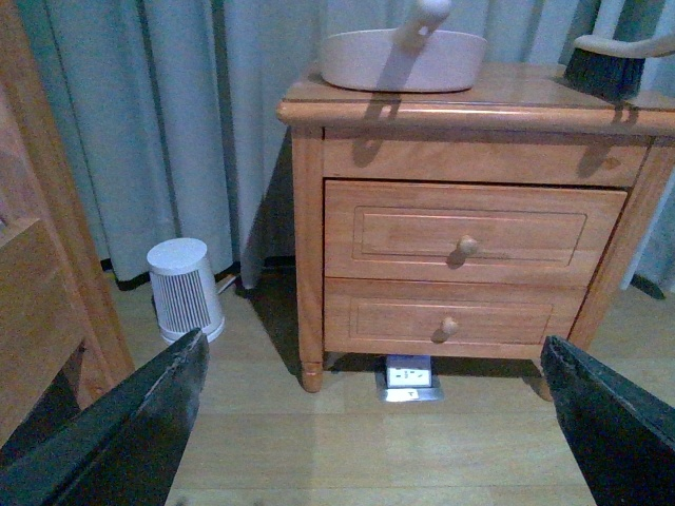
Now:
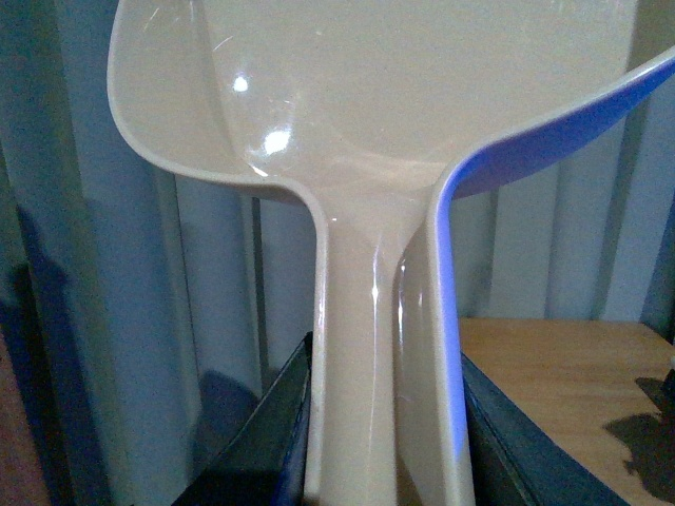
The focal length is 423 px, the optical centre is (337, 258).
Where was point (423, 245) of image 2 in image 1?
moved
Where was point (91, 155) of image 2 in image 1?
out of view
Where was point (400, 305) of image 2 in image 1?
moved
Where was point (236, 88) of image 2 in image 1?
out of view
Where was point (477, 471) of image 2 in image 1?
on the gripper
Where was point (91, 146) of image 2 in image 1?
out of view
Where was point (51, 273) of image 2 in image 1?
out of view
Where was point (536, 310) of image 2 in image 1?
hidden
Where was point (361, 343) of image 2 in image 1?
moved
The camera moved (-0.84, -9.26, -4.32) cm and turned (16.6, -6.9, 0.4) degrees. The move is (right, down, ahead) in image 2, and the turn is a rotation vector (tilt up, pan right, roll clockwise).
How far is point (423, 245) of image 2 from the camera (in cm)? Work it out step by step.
In image 1: it moved, so can't triangulate
Estimated depth ≈ 8.4 cm
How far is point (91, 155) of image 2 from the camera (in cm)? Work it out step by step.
In image 1: out of view, so can't triangulate
Estimated depth ≈ 57.8 cm
